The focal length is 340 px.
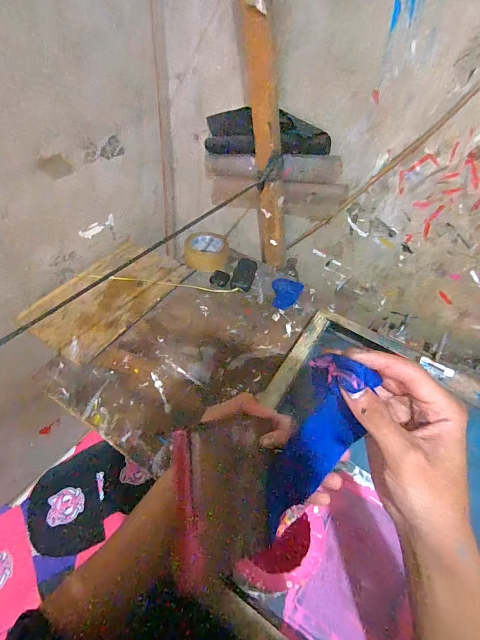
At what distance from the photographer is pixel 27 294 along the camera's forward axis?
0.78 metres

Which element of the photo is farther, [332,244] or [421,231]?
[332,244]

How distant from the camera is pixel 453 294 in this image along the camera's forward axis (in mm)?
716

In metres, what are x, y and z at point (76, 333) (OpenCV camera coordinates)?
(-0.339, 0.029, 0.708)

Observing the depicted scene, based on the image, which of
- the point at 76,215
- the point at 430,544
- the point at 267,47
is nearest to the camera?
the point at 430,544

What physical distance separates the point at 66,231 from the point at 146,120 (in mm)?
330

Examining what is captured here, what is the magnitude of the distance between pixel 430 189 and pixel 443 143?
0.08 metres

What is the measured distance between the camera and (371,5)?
52.4 cm

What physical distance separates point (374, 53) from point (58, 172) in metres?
0.64

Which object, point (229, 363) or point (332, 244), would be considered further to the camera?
point (332, 244)

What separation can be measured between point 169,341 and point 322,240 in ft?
1.40

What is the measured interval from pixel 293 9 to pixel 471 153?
0.38m

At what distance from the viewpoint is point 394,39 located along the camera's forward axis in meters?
0.54

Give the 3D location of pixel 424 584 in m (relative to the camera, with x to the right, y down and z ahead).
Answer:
(0.131, 0.187, 0.242)

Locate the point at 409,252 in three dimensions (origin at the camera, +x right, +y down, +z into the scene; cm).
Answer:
(35.5, -14.2, 71.6)

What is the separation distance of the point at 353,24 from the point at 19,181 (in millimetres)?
663

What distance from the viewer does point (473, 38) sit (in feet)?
1.59

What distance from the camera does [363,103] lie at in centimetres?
61.0

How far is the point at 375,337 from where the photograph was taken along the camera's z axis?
0.72 m

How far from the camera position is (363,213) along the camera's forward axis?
723 mm

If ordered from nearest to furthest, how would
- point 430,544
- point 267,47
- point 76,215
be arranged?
point 430,544
point 267,47
point 76,215

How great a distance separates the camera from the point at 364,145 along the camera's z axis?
25.45 inches
